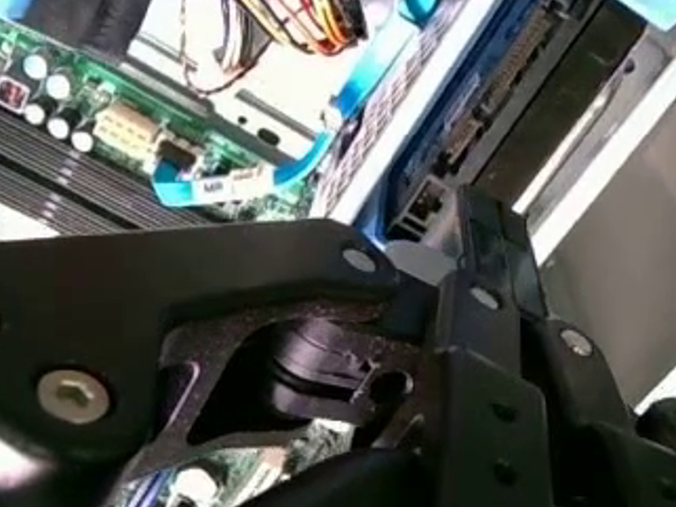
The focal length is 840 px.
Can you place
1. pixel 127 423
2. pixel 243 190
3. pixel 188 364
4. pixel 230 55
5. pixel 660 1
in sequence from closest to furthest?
pixel 127 423, pixel 188 364, pixel 660 1, pixel 243 190, pixel 230 55

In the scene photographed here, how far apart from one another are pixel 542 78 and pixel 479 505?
0.345 ft

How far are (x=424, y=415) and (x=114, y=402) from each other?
0.034 meters

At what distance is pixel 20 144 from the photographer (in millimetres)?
319

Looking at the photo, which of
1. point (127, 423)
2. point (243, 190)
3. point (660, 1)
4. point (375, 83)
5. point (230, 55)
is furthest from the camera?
point (230, 55)

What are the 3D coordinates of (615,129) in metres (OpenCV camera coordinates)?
(0.055, -0.025, 0.163)

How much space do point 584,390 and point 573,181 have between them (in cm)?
6.6

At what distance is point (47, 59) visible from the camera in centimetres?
30.6

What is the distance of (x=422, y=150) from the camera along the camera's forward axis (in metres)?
0.174

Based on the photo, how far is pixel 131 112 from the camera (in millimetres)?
312

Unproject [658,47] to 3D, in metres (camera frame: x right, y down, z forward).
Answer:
(0.061, -0.040, 0.156)

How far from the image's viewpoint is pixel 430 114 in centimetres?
17.2

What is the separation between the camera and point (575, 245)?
308 millimetres

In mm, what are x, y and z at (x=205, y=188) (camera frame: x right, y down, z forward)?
(-42, -21, 273)

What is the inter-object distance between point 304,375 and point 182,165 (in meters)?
0.217

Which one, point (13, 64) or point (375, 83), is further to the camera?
point (13, 64)

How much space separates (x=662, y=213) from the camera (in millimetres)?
254

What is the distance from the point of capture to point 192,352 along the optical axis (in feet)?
0.312

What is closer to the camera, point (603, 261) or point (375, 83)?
point (375, 83)

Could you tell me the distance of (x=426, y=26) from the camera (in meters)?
0.211

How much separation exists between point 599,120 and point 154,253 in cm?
10.3

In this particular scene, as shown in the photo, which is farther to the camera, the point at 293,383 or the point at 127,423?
the point at 293,383
